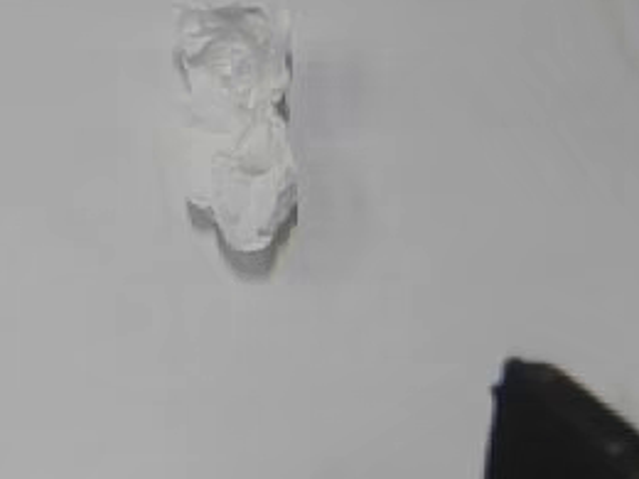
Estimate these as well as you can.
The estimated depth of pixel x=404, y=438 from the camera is 374 mm.
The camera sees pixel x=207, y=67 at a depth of 424 mm.
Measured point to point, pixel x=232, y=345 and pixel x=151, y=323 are 27 mm apart.
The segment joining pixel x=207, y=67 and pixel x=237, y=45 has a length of 13 mm.
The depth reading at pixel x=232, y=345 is 384 mm.
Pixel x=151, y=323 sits 385 mm from the camera.
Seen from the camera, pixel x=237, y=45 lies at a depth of 424 mm.
